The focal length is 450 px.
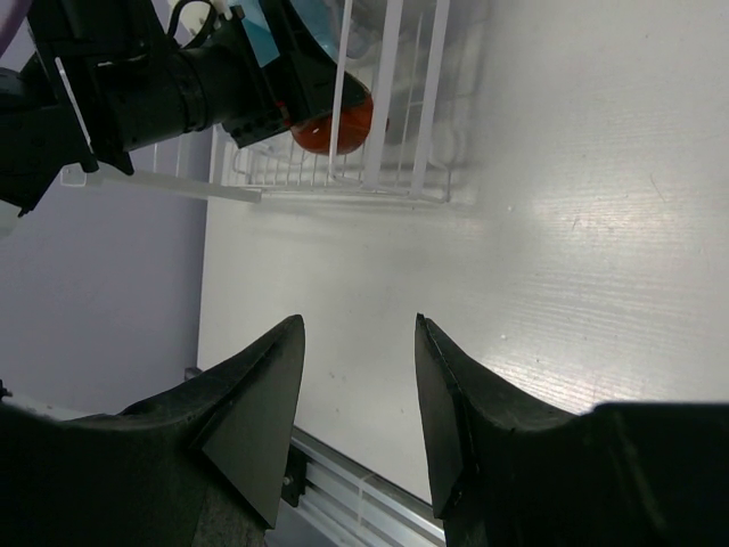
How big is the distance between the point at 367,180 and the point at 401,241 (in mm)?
125

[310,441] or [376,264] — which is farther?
[310,441]

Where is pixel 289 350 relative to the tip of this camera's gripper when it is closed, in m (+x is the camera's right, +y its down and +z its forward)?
(-0.018, 0.004, -0.024)

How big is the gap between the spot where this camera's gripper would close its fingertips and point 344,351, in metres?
0.379

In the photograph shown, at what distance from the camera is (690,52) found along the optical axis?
28.4cm

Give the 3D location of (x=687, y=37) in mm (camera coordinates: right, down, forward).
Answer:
(203, -152, 286)

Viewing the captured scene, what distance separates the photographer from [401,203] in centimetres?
46.4

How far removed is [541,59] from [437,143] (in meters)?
0.114

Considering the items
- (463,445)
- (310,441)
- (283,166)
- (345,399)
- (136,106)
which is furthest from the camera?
(283,166)

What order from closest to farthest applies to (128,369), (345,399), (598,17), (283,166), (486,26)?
(598,17), (486,26), (345,399), (283,166), (128,369)

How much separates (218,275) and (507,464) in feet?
2.537

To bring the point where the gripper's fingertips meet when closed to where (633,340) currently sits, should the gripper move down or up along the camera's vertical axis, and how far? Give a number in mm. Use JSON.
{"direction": "down", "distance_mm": 28}

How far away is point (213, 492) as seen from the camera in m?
0.070

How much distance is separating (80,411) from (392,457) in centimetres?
57.1

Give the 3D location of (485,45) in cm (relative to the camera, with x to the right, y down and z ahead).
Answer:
(10.0, -20.2, 39.6)

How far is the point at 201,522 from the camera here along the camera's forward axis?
2.74 inches

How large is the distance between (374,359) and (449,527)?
403 millimetres

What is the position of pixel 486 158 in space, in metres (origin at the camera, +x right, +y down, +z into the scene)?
(0.099, -0.098, 0.391)

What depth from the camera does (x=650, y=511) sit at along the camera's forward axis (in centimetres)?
2.9

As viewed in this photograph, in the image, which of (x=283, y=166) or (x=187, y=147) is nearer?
(x=283, y=166)

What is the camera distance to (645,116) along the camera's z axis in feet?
0.990

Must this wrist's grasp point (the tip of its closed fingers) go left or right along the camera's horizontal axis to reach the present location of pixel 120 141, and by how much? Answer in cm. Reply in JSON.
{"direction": "left", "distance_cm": 15.8}

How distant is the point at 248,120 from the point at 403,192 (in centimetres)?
15.3

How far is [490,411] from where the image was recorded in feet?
0.236

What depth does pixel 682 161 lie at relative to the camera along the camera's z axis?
0.936 ft

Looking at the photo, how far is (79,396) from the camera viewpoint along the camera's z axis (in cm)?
72.4
